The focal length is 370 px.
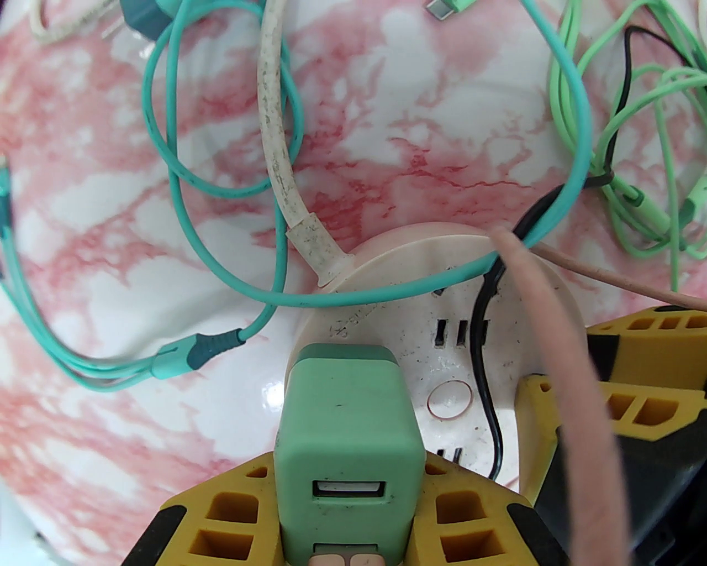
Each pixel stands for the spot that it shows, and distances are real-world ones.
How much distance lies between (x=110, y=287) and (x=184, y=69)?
9.2 cm

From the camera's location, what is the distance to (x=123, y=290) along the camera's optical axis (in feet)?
0.440

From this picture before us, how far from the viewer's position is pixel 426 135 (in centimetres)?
11.3

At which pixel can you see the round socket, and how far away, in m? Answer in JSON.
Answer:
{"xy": [425, 354], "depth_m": 0.101}

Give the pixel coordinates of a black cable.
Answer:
(486, 387)

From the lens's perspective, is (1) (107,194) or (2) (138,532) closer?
(1) (107,194)

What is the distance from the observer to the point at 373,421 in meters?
0.061

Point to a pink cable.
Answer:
(568, 376)

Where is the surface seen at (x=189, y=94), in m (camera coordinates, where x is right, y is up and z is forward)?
(-0.055, 0.068, 0.112)

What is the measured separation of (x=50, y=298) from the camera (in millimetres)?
138

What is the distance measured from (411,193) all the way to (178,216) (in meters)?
0.081

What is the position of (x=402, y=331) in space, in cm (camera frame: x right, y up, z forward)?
(1.6, -1.2, 10.0)

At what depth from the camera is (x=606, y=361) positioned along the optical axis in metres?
0.099

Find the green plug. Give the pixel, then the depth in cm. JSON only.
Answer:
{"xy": [348, 409], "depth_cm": 6.4}

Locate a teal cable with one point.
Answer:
(583, 124)

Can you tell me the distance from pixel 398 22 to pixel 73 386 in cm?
22.2

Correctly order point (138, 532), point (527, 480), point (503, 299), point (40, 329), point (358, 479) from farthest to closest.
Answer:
point (138, 532)
point (40, 329)
point (503, 299)
point (527, 480)
point (358, 479)

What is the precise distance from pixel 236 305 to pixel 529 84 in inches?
5.30

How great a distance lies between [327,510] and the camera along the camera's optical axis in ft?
0.185

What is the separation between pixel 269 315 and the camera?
0.419 feet

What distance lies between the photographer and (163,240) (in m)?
0.127

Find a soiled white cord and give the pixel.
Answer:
[273,139]

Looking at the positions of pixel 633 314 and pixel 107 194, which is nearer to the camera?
pixel 633 314
